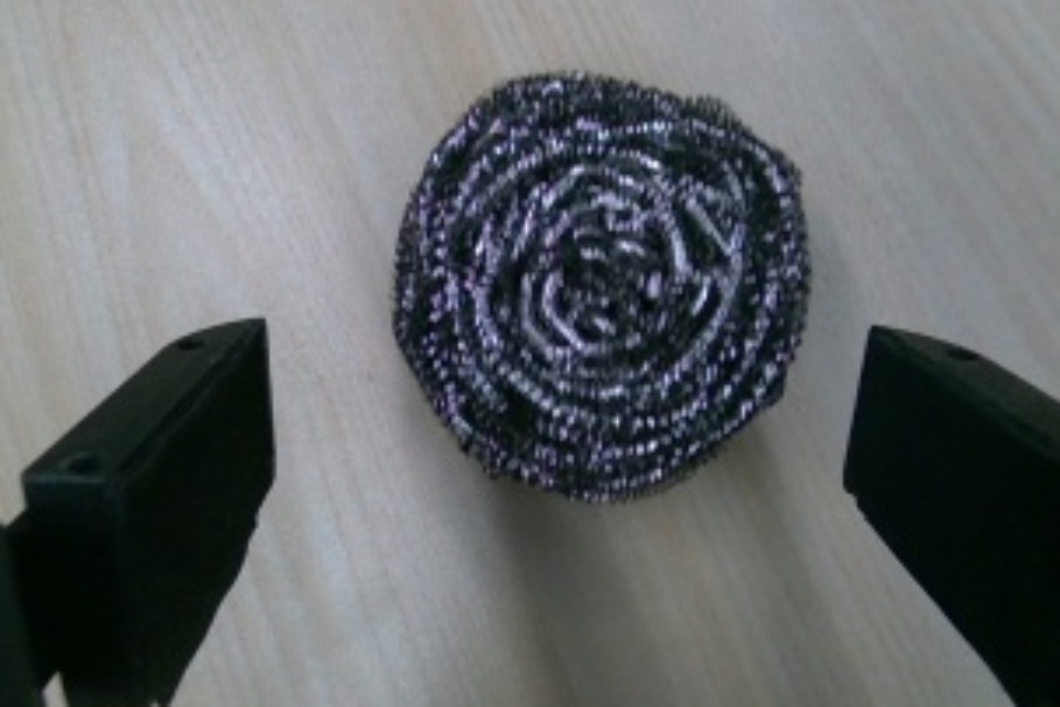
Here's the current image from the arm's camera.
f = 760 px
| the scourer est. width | 5.4 cm |
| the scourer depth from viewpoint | 9.6 cm |
